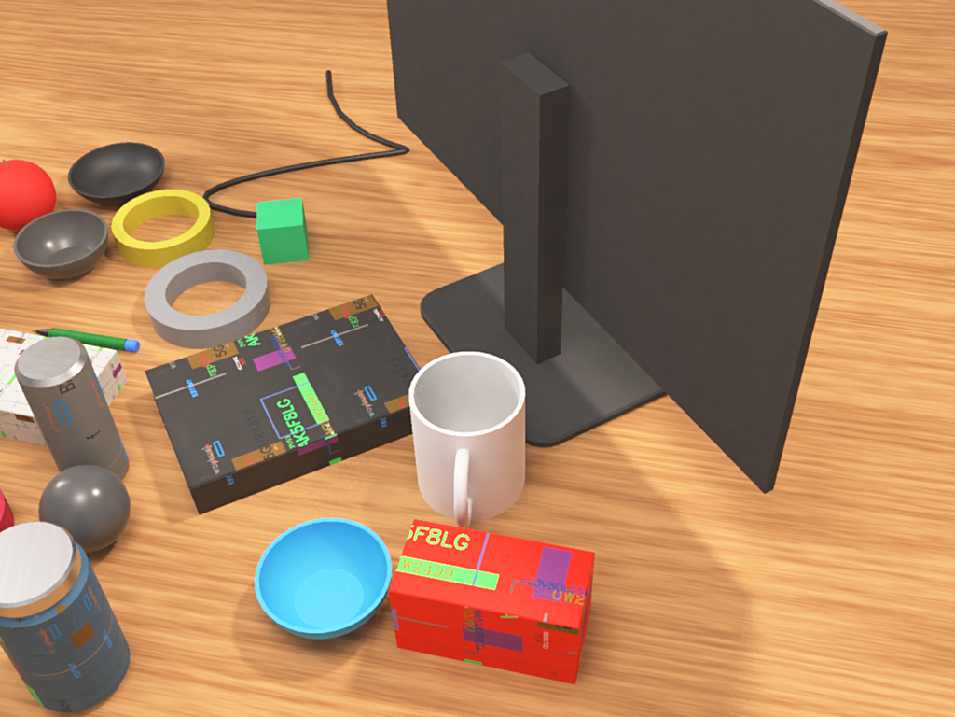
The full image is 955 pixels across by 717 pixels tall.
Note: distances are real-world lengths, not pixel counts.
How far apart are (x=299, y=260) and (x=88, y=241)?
21.9 centimetres

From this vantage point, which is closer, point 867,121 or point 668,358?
point 668,358

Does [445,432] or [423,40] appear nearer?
[445,432]

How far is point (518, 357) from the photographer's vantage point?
98.6cm

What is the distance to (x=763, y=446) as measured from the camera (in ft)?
2.469

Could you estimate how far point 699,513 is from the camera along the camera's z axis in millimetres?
871

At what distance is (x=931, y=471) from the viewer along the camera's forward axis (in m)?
0.893

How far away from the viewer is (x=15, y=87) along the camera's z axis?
1358mm

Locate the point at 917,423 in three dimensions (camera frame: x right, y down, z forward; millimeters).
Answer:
(368, 54, 930)

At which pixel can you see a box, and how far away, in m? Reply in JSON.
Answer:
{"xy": [492, 600], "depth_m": 0.735}

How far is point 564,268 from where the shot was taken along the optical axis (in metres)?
0.919

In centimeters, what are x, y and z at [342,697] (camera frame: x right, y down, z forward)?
(-9.3, 23.4, 76.8)

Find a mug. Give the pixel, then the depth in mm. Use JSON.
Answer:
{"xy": [469, 456], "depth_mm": 811}

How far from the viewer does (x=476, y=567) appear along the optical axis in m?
0.754

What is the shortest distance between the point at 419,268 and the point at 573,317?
0.556 feet

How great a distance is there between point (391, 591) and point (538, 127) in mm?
345

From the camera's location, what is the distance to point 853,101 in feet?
1.829

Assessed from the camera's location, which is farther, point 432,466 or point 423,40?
point 423,40

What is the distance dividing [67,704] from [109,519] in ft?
0.450
